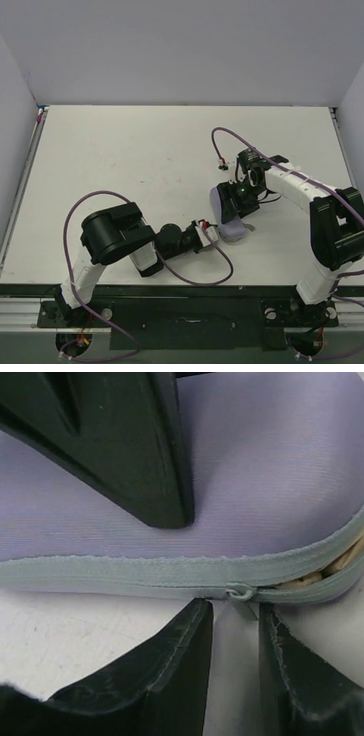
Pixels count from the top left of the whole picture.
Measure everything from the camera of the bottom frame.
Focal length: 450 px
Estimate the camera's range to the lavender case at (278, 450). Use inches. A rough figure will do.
4in
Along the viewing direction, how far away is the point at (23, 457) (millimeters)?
151mm
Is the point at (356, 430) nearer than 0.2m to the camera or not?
Yes
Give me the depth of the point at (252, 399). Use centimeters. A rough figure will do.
12cm
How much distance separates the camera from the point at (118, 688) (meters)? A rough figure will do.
0.08m
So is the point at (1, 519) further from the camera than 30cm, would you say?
No
